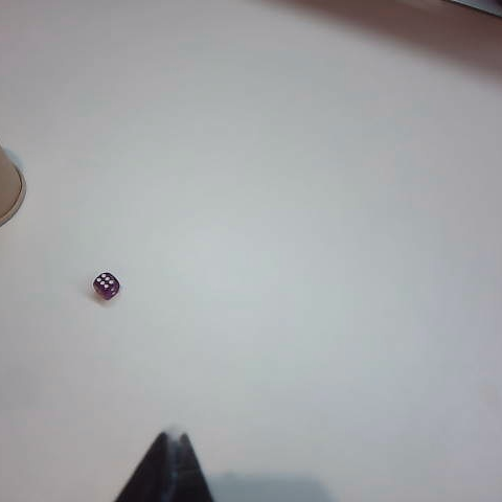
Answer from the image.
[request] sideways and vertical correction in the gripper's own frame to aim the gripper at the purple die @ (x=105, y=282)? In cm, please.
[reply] left 6.4cm, down 8.9cm
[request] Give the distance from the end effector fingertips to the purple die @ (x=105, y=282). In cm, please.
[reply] around 20.7cm
